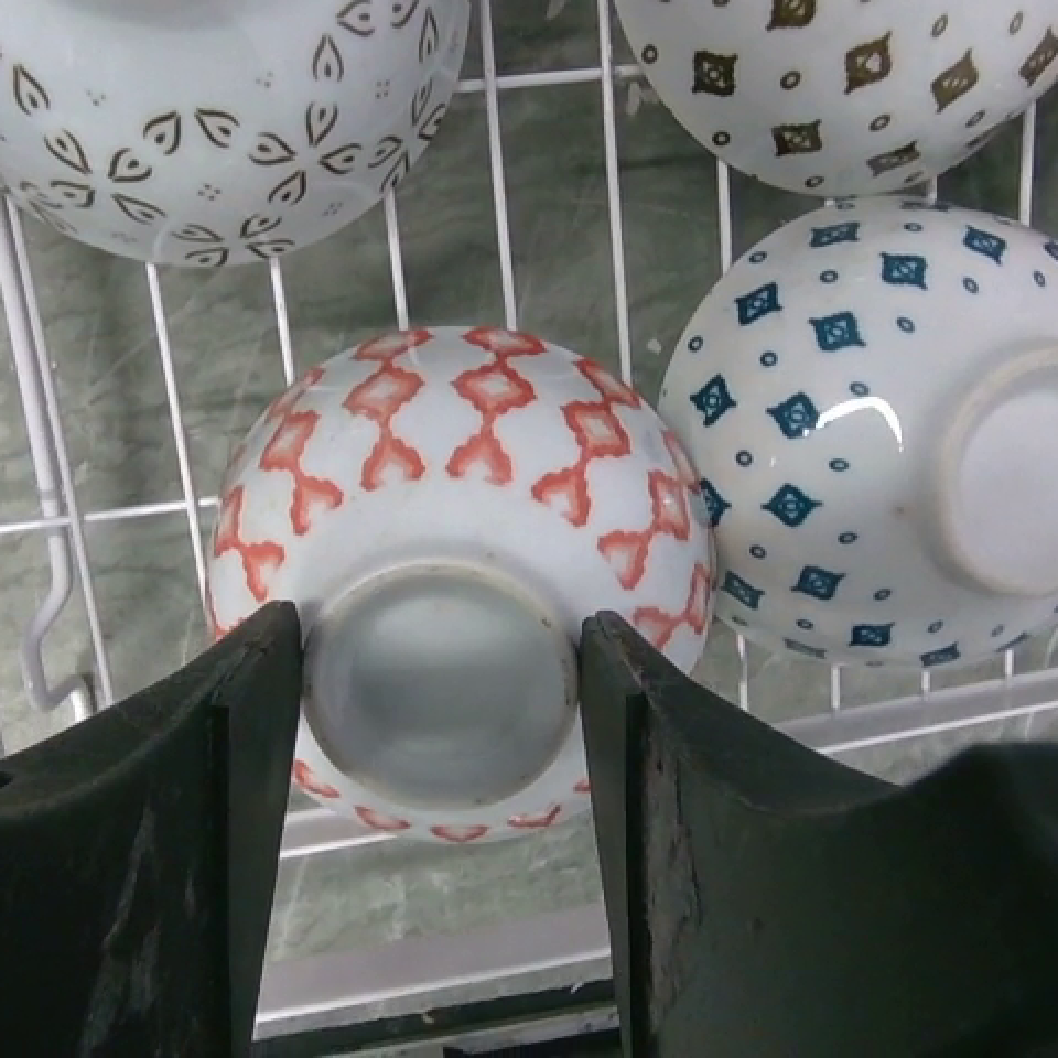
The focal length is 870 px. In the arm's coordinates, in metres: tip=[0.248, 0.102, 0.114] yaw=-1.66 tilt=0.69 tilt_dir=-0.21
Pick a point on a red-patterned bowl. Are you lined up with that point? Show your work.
Red-patterned bowl: pixel (463, 439)
Going straight down, the gripper lands at: (461, 620)
Offset right in the picture ≈ 0.001 m
Offset up in the picture ≈ 0.030 m
Picture right, in the arm's axes = (cos(yaw), sin(yaw)) = (cos(-1.66), sin(-1.66)) = (-0.089, -0.996)
Picture up, in the arm's axes = (-sin(yaw), cos(yaw)) = (0.996, -0.089)
Move = offset right × picture right + offset up × picture up = 0.001 × (-0.089, -0.996) + 0.030 × (0.996, -0.089) = (0.030, -0.004) m
Goal = tip + move = (0.248, 0.102) + (0.030, -0.004) = (0.278, 0.098) m
Length of the move = √(0.030² + (-0.004)²) = 0.030 m
Lined up (within 0.02 m)? 0.030 ≥ 0.02, so no
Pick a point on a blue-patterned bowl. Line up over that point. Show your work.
Blue-patterned bowl: pixel (862, 439)
Going straight down, the gripper lands at: (461, 620)
Offset right in the picture ≈ 0.082 m
Offset up in the picture ≈ 0.029 m
Picture right, in the arm's axes = (cos(yaw), sin(yaw)) = (cos(-1.66), sin(-1.66)) = (-0.089, -0.996)
Picture up, in the arm's axes = (-sin(yaw), cos(yaw)) = (0.996, -0.089)
Move = offset right × picture right + offset up × picture up = 0.082 × (-0.089, -0.996) + 0.029 × (0.996, -0.089) = (0.022, -0.084) m
Goal = tip + move = (0.248, 0.102) + (0.022, -0.084) = (0.270, 0.018) m
Length of the move = √(0.022² + (-0.084)²) = 0.087 m
Lined up before moving (within 0.02 m)? 0.087 ≥ 0.02, so no
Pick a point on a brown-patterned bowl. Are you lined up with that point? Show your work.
Brown-patterned bowl: pixel (862, 67)
Going straight down, the gripper lands at: (461, 620)
Offset right in the picture ≈ 0.079 m
Offset up in the picture ≈ 0.100 m
Picture right, in the arm's axes = (cos(yaw), sin(yaw)) = (cos(-1.66), sin(-1.66)) = (-0.089, -0.996)
Picture up, in the arm's axes = (-sin(yaw), cos(yaw)) = (0.996, -0.089)
Move = offset right × picture right + offset up × picture up = 0.079 × (-0.089, -0.996) + 0.100 × (0.996, -0.089) = (0.093, -0.088) m
Goal = tip + move = (0.248, 0.102) + (0.093, -0.088) = (0.341, 0.014) m
Length of the move = √(0.093² + (-0.088)²) = 0.128 m
Lined up (within 0.02 m)? 0.128 ≥ 0.02, so no
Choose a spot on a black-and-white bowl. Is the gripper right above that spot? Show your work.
Black-and-white bowl: pixel (177, 89)
Going straight down, the gripper lands at: (461, 620)
Offset right in the picture ≈ -0.046 m
Offset up in the picture ≈ 0.088 m
Picture right, in the arm's axes = (cos(yaw), sin(yaw)) = (cos(-1.66), sin(-1.66)) = (-0.089, -0.996)
Picture up, in the arm's axes = (-sin(yaw), cos(yaw)) = (0.996, -0.089)
Move = offset right × picture right + offset up × picture up = -0.046 × (-0.089, -0.996) + 0.088 × (0.996, -0.089) = (0.092, 0.038) m
Goal = tip + move = (0.248, 0.102) + (0.092, 0.038) = (0.340, 0.140) m
Length of the move = √(0.092² + 0.038²) = 0.100 m
Lined up (within 0.02 m)? 0.100 ≥ 0.02, so no
